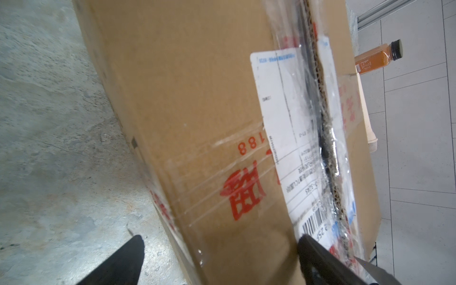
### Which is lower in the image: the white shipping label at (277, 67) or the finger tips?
In the image, the finger tips appear lower than the white shipping label at (277, 67).

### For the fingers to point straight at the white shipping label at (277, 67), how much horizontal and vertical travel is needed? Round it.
Right 1 inch; up 3 inches.

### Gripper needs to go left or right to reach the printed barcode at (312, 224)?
Right.

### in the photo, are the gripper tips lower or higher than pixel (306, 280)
In the photo, the gripper tips appear higher than pixel (306, 280).

